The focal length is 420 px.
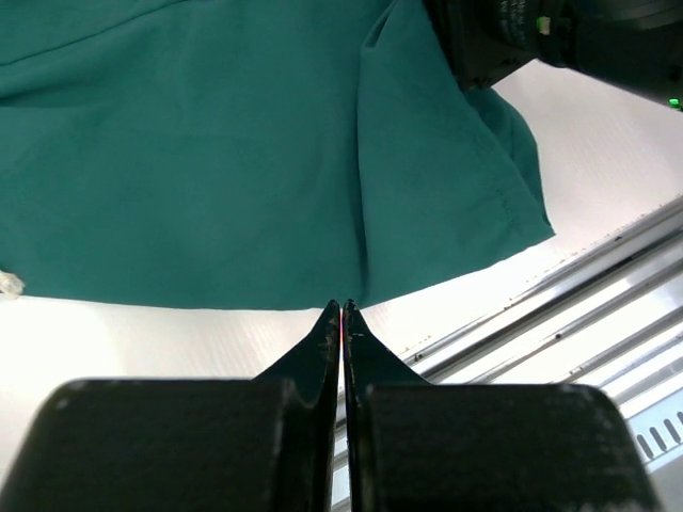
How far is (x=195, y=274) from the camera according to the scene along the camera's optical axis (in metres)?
0.302

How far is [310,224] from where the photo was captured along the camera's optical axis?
11.95 inches

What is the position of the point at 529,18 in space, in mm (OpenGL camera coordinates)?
(82, 101, -181)

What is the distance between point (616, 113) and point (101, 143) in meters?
0.387

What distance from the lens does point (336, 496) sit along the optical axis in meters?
0.093

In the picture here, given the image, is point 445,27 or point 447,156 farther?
point 447,156

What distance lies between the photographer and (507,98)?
322 mm

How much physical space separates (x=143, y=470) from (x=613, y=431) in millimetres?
37

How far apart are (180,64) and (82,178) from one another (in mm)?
109

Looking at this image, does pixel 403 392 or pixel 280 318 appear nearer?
pixel 403 392

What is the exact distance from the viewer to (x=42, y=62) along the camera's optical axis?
30.1cm

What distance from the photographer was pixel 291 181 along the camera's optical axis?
30.4 cm

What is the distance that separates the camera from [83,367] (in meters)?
0.308

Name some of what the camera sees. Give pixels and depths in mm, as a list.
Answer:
- teal hem [213, 160]: 306 mm

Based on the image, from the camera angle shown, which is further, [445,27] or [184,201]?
[184,201]

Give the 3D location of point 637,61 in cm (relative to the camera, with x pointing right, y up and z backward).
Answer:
(10.7, 6.9, -15.1)

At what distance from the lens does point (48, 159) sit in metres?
0.299
